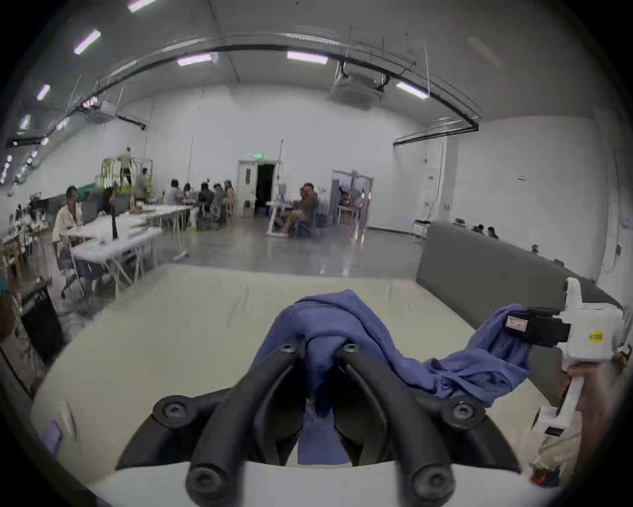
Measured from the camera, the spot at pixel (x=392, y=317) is 0.888 m away.
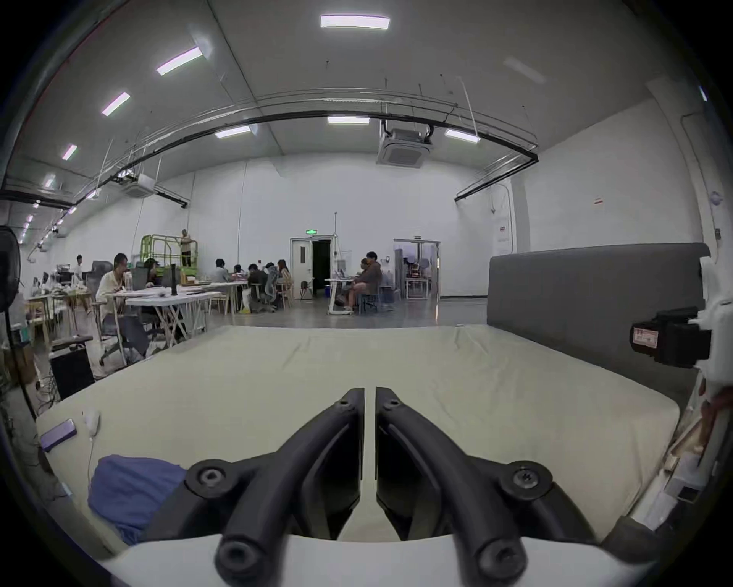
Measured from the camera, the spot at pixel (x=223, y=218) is 6.357 m away.
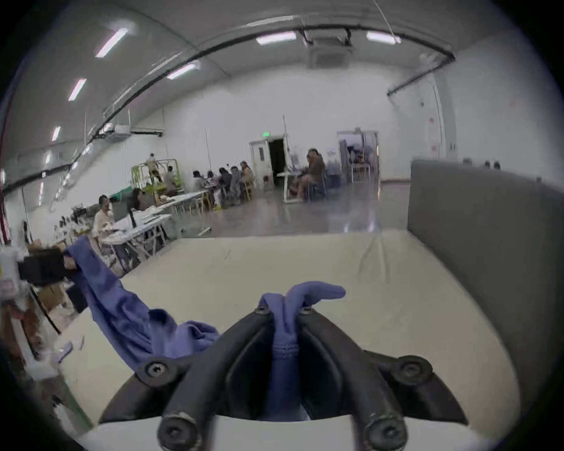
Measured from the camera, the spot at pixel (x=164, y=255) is 1.141 m away.
